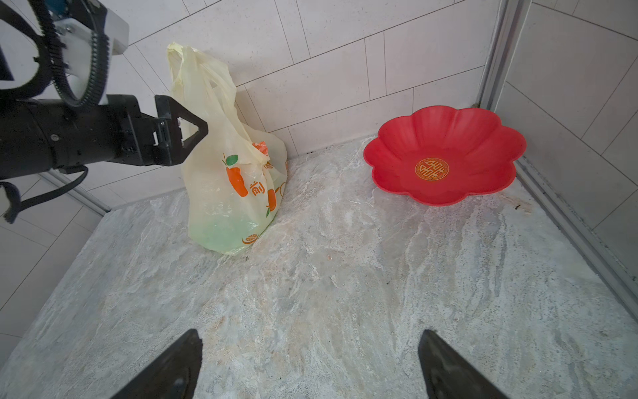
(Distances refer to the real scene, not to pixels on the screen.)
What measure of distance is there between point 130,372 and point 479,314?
573 millimetres

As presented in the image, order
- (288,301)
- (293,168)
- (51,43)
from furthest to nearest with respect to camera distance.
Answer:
1. (293,168)
2. (288,301)
3. (51,43)

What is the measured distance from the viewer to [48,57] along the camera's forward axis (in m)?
0.182

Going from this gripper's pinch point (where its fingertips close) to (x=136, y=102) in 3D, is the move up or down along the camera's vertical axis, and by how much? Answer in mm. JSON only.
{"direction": "up", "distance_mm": 157}

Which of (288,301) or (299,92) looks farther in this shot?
(299,92)

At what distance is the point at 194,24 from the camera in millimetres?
434

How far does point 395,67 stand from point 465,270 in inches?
15.92

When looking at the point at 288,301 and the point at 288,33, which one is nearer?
the point at 288,301

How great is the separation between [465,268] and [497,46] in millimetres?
413

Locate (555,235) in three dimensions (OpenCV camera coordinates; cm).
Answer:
(35.3, 3.3, 32.0)

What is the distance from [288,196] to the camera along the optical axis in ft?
1.752

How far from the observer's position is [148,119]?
24.9 cm

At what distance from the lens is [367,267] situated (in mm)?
375

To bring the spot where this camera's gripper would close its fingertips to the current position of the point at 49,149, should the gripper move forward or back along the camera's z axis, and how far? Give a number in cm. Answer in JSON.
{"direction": "forward", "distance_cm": 9.6}

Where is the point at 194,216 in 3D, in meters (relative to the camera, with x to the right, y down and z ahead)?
(-0.239, 0.012, 0.462)

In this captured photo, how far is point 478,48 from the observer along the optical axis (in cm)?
45.7

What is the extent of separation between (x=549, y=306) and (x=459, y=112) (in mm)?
340

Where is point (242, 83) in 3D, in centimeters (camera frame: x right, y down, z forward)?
(-15.4, -26.8, 50.9)

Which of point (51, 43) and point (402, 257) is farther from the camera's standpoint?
point (402, 257)

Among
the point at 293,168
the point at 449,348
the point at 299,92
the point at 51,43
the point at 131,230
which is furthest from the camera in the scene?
the point at 131,230

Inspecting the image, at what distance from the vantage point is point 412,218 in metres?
0.402

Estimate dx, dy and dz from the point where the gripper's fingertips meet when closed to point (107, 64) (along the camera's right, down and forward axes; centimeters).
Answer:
(-17.1, -16.6, 9.4)

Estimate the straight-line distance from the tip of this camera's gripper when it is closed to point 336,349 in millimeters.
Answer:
266

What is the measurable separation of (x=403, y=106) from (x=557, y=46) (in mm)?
249

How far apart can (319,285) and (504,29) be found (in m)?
0.552

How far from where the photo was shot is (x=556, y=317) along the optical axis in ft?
0.882

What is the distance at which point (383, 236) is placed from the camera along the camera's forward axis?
15.69 inches
